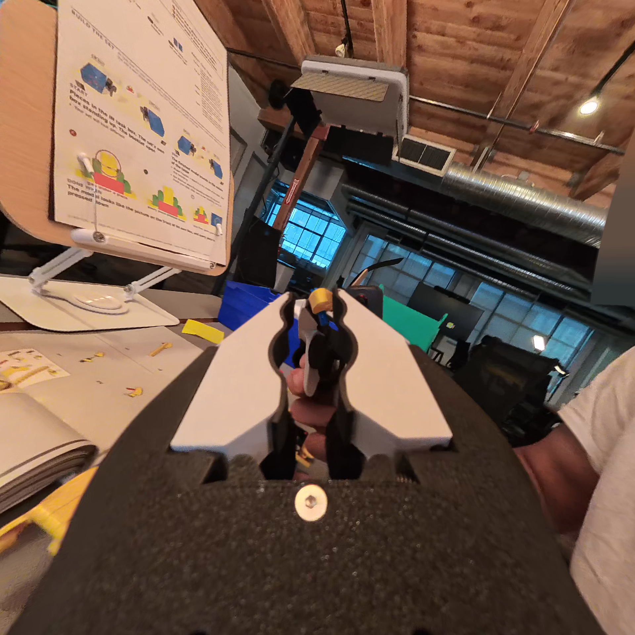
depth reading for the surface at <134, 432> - 66 millimeters
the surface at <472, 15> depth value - 2286 millimeters
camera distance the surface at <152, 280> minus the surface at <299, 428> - 165 millimeters
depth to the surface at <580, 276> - 4528 millimeters
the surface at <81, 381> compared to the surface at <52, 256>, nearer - the surface at <81, 381>
